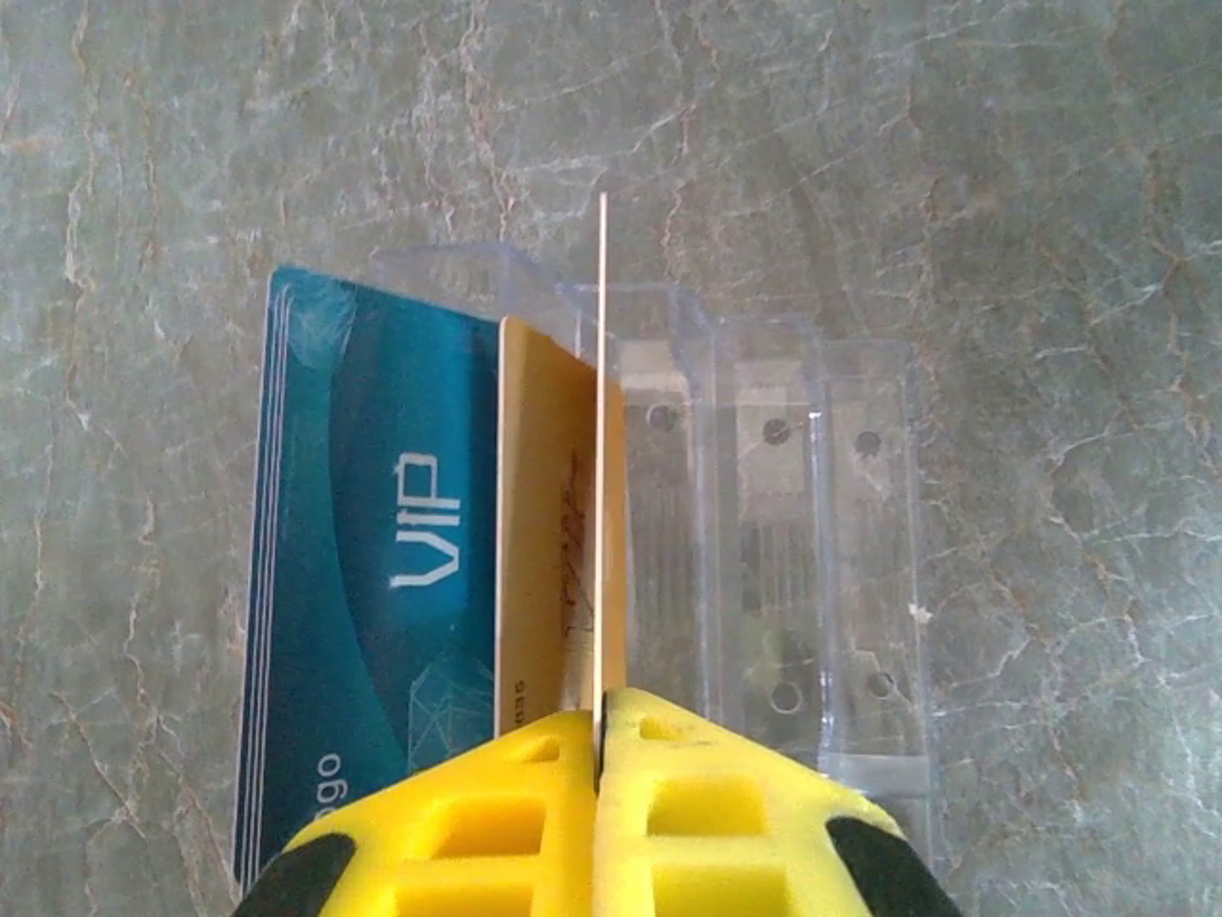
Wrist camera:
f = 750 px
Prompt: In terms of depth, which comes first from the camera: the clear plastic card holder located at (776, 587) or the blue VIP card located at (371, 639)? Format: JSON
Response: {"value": "blue VIP card"}

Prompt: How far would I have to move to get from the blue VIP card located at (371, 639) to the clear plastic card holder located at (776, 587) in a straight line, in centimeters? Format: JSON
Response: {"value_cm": 11.8}

